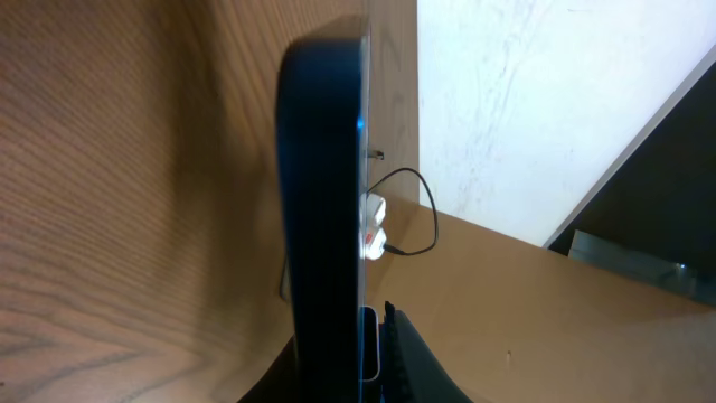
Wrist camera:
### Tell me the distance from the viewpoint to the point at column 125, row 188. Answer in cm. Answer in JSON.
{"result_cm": 22.3}

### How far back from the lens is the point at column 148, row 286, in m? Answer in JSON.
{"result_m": 0.266}

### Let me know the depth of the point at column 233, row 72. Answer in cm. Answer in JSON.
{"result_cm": 26.6}

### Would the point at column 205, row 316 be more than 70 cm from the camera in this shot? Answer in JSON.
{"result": false}

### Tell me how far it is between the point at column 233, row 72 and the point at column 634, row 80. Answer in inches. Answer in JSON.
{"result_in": 19.6}

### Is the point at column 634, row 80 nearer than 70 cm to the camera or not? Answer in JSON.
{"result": true}

